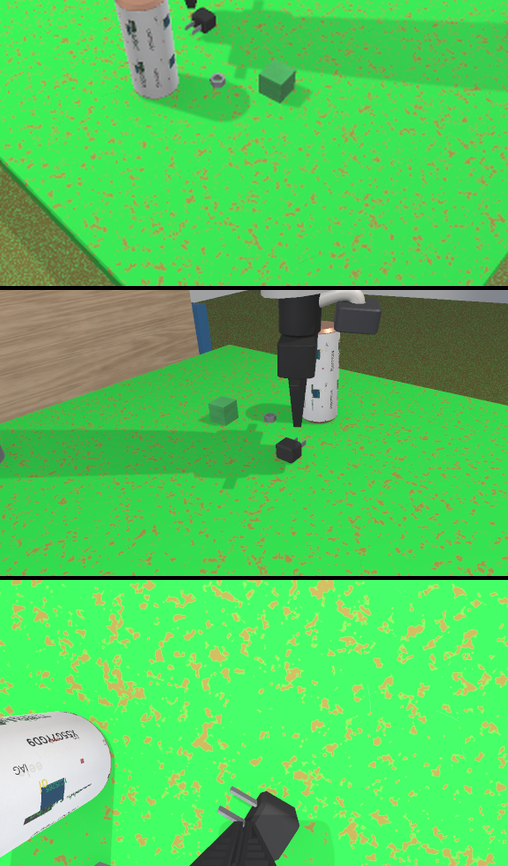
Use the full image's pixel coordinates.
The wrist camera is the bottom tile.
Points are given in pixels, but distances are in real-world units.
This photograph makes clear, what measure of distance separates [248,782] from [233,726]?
32 millimetres

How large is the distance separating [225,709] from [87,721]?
0.074m

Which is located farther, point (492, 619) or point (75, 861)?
point (75, 861)

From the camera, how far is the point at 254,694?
155mm

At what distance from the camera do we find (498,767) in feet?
0.510

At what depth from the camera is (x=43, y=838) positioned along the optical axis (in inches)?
6.61

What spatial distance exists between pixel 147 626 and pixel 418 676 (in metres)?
0.146

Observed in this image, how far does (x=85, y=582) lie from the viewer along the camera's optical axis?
5.96 inches

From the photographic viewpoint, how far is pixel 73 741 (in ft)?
0.432

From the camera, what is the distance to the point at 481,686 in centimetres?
15.1

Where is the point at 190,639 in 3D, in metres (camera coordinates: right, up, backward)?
(-0.034, 0.044, -0.153)

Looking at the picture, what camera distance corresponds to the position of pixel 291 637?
0.151 metres

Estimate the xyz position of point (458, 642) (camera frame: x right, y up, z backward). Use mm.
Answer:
(106, 42, -149)

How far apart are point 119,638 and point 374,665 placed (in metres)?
0.137

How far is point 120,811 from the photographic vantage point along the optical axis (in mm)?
165
